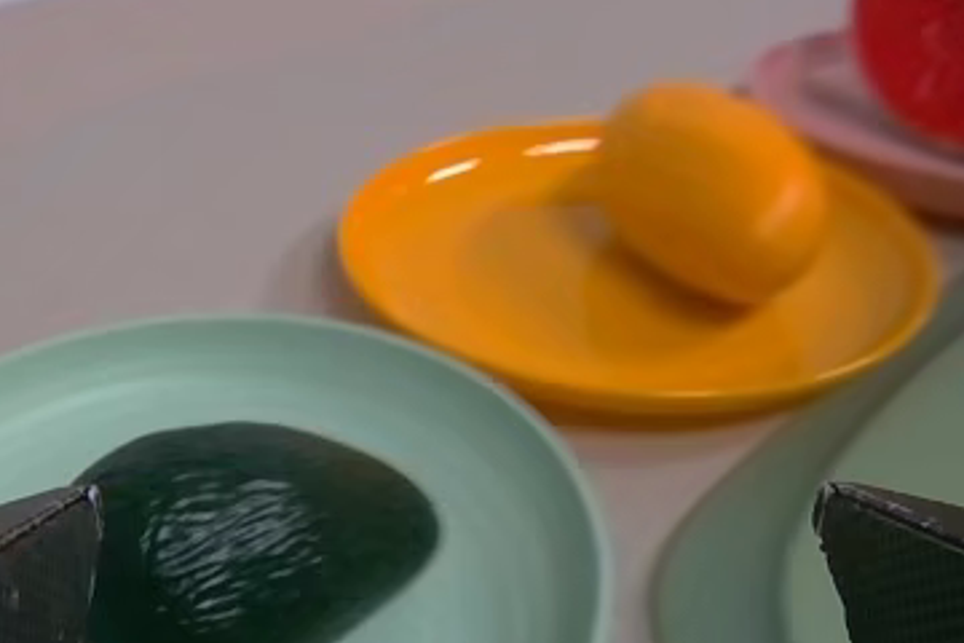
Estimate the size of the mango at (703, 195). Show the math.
Real size ≈ 5.8 cm
Opposite edges: (642, 267), (771, 117)
Size in pixels = √((771 − 642)² + (267 − 117)²) = 198 px
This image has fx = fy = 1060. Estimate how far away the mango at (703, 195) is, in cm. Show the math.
Distance from the camera = focal length × real size ÷ size in pixels = 1060 × 5.8 ÷ 198 = 31.1 cm
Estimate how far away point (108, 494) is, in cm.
20.9
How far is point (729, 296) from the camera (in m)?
0.313
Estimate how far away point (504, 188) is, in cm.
38.1
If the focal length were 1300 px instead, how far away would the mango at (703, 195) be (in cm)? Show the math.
Distance from the camera = focal length × real size ÷ size in pixels = 1300 × 5.8 ÷ 198 = 38.1 cm
